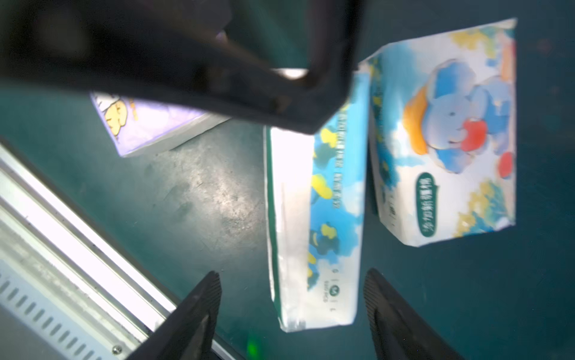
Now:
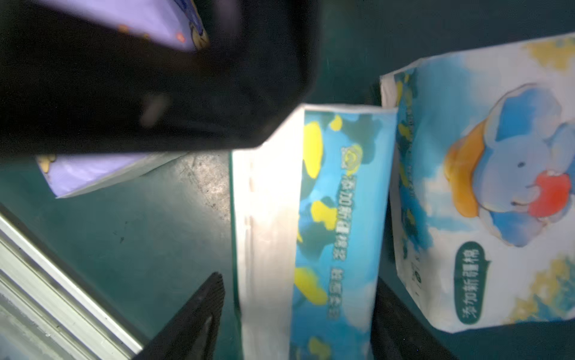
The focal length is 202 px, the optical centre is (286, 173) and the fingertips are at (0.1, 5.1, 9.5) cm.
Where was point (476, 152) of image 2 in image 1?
[422, 107]
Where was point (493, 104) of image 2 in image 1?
[430, 73]
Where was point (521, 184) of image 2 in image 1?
[454, 128]
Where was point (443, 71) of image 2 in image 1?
[397, 53]
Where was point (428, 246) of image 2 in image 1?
[397, 181]
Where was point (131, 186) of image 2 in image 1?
[160, 159]
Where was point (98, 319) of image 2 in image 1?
[131, 278]
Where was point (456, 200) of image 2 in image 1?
[412, 143]
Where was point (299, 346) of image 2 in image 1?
[315, 231]
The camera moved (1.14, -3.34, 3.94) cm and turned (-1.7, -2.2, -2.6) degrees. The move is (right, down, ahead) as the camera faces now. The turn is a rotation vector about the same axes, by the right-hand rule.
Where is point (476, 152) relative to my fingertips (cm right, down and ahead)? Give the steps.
Match in image 1: (422, 107)
Lens distortion: small, but non-square pixels can throw off triangulation
Depth by eye ≈ 9.6 cm
Right of the camera = (x − centre x) × depth ÷ focal length = (476 − 286) × 9.6 ÷ 202 = 9.0 cm
Down from the camera = (y − centre y) × depth ÷ focal length = (152 − 173) × 9.6 ÷ 202 = -1.0 cm
Offset = (right, down, depth) − fingertips = (9.0, -1.0, 9.6) − (0.1, 5.1, 9.5) = (8.9, -6.1, 0.1) cm
Between the fingers? no
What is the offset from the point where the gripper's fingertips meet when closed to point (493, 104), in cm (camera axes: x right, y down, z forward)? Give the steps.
Match in image 1: (430, 73)
Lens distortion: small
Without the rotation = (430, 73) rotated by (1.7, 2.2, 2.6) degrees = (449, 69)
Parallax in x = 449 − 493 = -44 px
Pixels from centre = 449 − 286 = 163 px
Depth = (focal length × move right − pixels from centre × move ahead) ÷ parallax = (202 × 1.14 − 163 × 3.94) ÷ (-44) = (230.28 − 642.22) ÷ (-44) = -411.94 ÷ (-44) = 9.4 cm
Right of the camera ≈ 9.7 cm
Down from the camera ≈ -3.0 cm
Offset = (right, down, depth) − fingertips = (9.7, -3.0, 9.4) − (0.1, 5.1, 9.5) = (9.6, -8.1, -0.1) cm
Between the fingers? no
